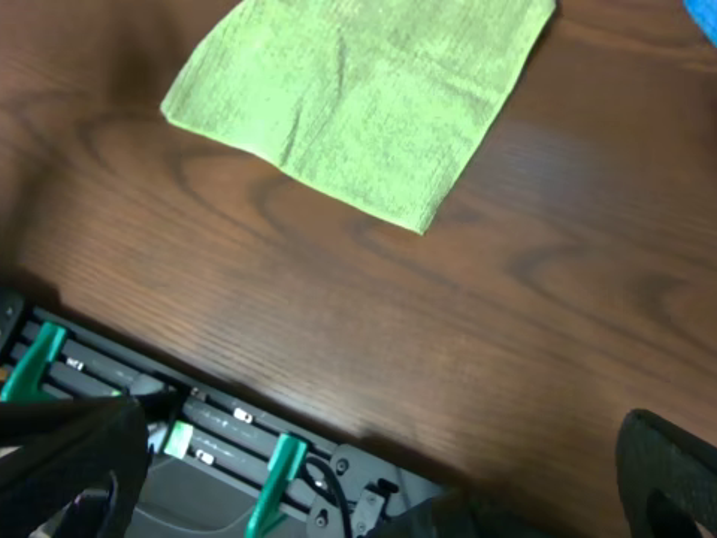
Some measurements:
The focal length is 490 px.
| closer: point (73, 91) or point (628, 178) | point (628, 178) |
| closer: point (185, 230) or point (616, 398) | point (616, 398) |
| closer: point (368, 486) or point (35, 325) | point (368, 486) |
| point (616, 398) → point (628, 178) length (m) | 0.17 |
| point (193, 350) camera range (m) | 0.42 |
